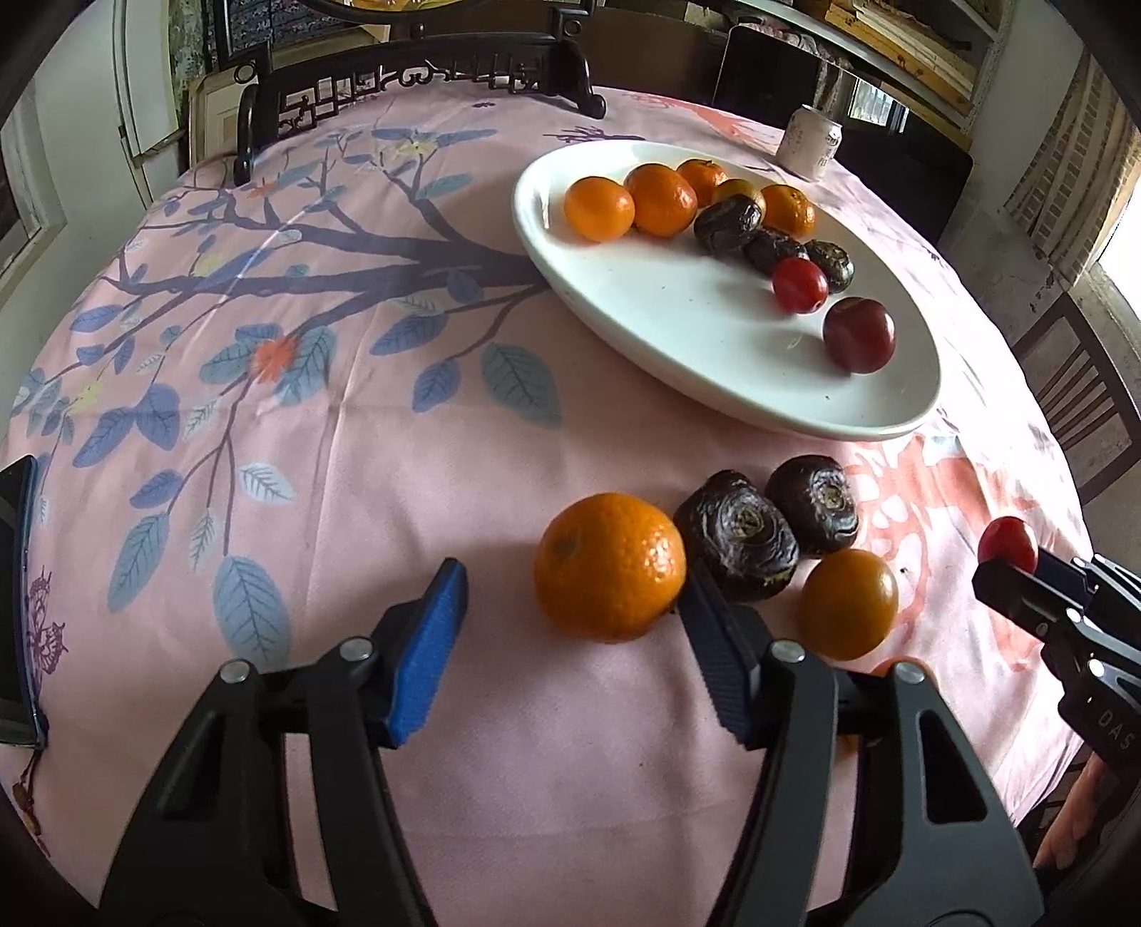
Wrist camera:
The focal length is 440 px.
If the red tomato seen at (x=798, y=281) slid into the partly hidden orange fruit seen at (x=612, y=555), which way would the partly hidden orange fruit seen at (x=612, y=555) get knocked from the camera's view, right or left?
Answer:
left
If the red tomato seen at (x=798, y=281) were perfectly sharp in this shot, would any blur on the partly hidden orange fruit seen at (x=612, y=555) come from it being behind the focus or in front of the focus?
Answer:
in front of the focus
A vertical line sweeps across the photo from right to left. Which does it reach last, the red tomato seen at (x=798, y=281) or the partly hidden orange fruit seen at (x=612, y=555)?
Answer:
the partly hidden orange fruit
